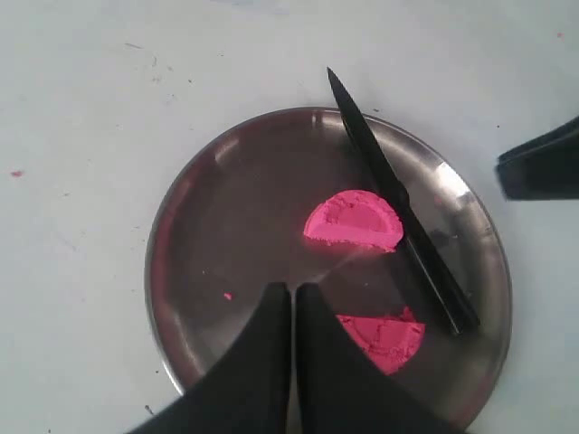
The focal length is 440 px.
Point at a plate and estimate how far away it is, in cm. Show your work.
Location: (226, 239)
Edge pixels: (151, 237), (510, 281)
Apparent span = √((510 - 151)² + (281 - 237)²) = 362 px
True span ≈ 26.4 cm
Depth = focal length · true span / apparent span = 440 · 26.4 / 362 = 32.1 cm
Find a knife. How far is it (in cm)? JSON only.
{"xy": [461, 316], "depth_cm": 32.2}
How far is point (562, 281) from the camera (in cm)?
35.4
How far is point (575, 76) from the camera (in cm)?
46.1
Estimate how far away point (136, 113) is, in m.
0.361
